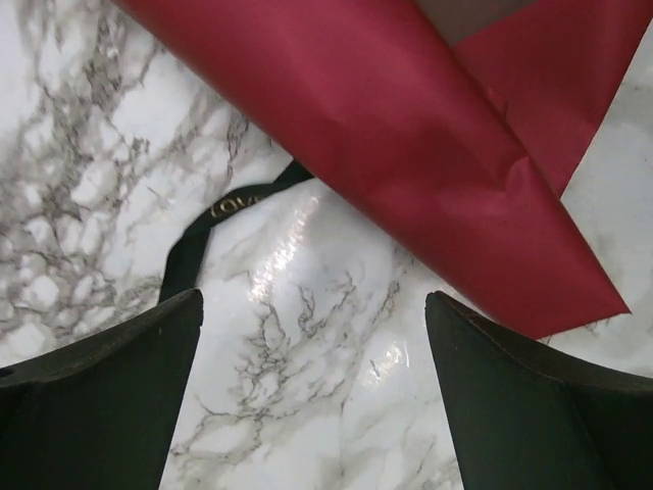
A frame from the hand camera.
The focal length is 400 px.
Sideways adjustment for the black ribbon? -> 3.5 inches left
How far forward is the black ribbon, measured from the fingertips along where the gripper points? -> 3.2 inches
